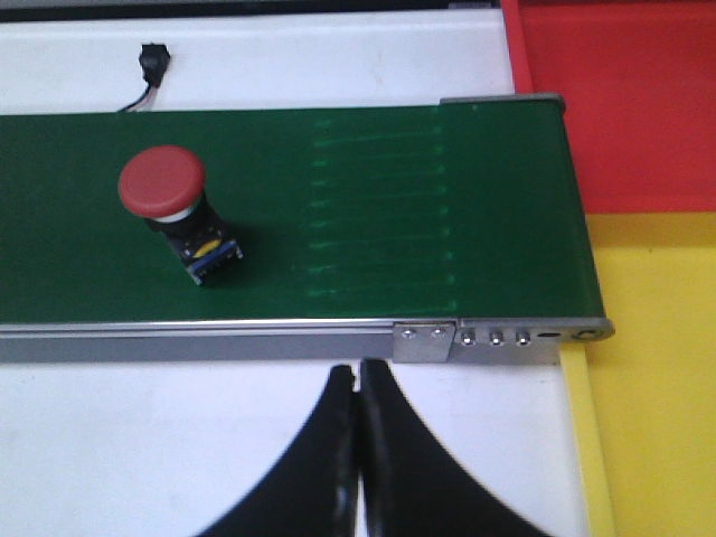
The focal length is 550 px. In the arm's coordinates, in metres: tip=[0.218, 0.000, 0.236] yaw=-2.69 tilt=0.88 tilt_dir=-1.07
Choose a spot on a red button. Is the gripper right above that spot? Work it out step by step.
Red button: at (162, 179)
Where the gripper would land: (392, 509)
Offset right in the image ≈ -0.095 m
Offset up in the image ≈ 0.125 m
Image right, in the arm's axes = (cos(yaw), sin(yaw)) = (cos(-2.69), sin(-2.69)) = (-0.900, -0.436)
Image up, in the arm's axes = (-sin(yaw), cos(yaw)) = (0.436, -0.900)
Move = offset right · image right + offset up · image up = -0.095 · (-0.900, -0.436) + 0.125 · (0.436, -0.900) = (0.140, -0.071) m
Target = tip + move = (0.218, 0.000) + (0.140, -0.071) = (0.358, -0.071) m
Distance to move = √(0.140² + (-0.071)²) = 0.157 m
Lined up (within 0.02 m)? 0.157 ≥ 0.02, so no
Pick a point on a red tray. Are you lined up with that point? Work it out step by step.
Red tray: at (630, 64)
Where the gripper would land: (392, 509)
Offset right in the image ≈ 0.209 m
Offset up in the image ≈ 0.330 m
Image right, in the arm's axes = (cos(yaw), sin(yaw)) = (cos(-2.69), sin(-2.69)) = (-0.900, -0.436)
Image up, in the arm's axes = (-sin(yaw), cos(yaw)) = (0.436, -0.900)
Move = offset right · image right + offset up · image up = 0.209 · (-0.900, -0.436) + 0.330 · (0.436, -0.900) = (-0.044, -0.388) m
Target = tip + move = (0.218, 0.000) + (-0.044, -0.388) = (0.174, -0.388) m
Distance to move = √((-0.044)² + (-0.388)²) = 0.390 m
Lined up (within 0.02 m)? 0.390 ≥ 0.02, so no
